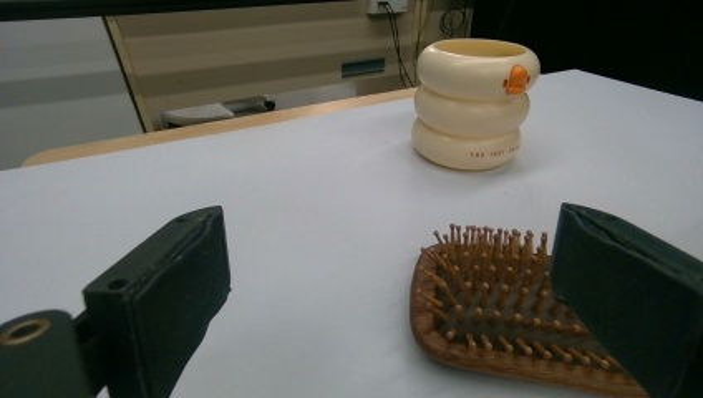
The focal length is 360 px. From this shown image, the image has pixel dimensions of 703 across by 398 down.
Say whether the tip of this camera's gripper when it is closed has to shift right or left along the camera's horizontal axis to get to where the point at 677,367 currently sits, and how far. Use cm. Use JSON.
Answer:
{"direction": "right", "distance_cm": 4.5}

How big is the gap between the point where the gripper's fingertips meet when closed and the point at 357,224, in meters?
0.154

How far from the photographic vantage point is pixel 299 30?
139.3 centimetres

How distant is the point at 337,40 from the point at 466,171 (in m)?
1.319

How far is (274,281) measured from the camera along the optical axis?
221 mm

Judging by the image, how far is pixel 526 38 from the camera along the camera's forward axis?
4.608 ft

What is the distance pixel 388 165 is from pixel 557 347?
0.216m

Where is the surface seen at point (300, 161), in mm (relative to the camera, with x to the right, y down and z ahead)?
(-50, -36, 352)

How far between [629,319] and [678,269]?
0.046ft

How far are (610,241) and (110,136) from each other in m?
1.515

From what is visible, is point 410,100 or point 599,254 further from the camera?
point 410,100

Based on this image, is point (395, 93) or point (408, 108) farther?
point (395, 93)

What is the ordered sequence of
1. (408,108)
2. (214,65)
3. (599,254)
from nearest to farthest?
(599,254), (408,108), (214,65)

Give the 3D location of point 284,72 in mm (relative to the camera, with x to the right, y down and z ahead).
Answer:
(-277, -516, 1460)

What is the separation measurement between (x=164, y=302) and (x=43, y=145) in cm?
151.4

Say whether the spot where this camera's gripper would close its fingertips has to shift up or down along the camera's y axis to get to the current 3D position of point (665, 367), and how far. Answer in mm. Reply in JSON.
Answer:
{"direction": "down", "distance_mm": 22}

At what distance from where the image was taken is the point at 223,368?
17.3 centimetres

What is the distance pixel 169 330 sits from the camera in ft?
0.218

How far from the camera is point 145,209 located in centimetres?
28.6

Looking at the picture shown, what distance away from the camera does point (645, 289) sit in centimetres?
6.5

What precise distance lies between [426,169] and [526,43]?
1.378 metres

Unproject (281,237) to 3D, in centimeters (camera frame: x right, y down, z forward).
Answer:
(-5.1, 2.8, 25.6)

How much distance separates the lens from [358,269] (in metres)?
0.229

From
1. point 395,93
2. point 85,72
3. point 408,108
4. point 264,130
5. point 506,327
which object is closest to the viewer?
point 506,327

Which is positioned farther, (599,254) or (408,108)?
(408,108)

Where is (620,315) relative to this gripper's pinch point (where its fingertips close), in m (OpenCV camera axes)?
(0.044, 0.016, -0.042)

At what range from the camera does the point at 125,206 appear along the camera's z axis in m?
0.291
